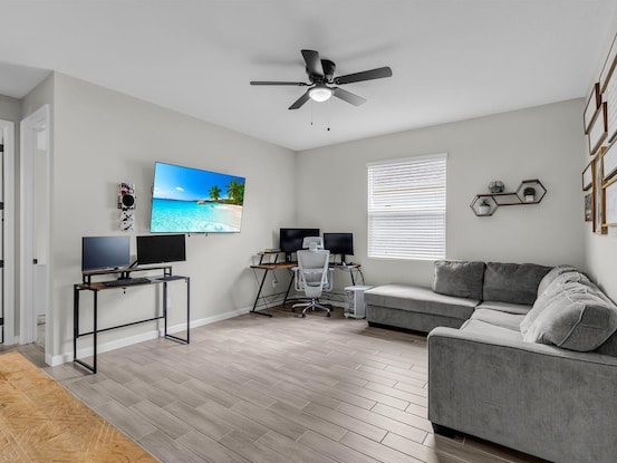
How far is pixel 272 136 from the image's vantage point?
5.46 meters

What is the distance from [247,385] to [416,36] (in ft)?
10.3

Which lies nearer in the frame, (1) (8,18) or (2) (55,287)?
(1) (8,18)

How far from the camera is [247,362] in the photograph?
3342mm

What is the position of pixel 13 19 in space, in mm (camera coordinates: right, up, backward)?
(-2146, 1541, -2398)

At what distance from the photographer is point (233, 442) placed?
2.07 meters

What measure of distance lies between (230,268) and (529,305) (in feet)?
12.5

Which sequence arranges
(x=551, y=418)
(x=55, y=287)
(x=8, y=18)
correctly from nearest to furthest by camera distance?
(x=551, y=418), (x=8, y=18), (x=55, y=287)

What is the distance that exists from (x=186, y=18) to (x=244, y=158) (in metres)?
2.91

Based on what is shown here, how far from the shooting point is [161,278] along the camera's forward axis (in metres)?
3.67

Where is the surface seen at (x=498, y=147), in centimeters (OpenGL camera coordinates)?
(243, 107, -449)

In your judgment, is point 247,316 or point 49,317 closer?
point 49,317

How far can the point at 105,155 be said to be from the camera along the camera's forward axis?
3.55m

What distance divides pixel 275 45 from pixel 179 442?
2.98 metres

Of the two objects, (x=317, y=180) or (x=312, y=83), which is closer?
(x=312, y=83)

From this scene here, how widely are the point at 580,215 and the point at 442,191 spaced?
157 centimetres

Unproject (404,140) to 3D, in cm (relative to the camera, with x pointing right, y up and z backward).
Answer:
(144, 138, -522)

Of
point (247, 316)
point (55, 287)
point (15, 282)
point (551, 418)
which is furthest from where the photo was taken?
point (247, 316)

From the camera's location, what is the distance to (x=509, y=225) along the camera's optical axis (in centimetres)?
443

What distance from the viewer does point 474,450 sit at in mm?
2050

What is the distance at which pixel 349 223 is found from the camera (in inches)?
228

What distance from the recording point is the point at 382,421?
234 centimetres

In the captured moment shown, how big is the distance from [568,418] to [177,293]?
3876 mm
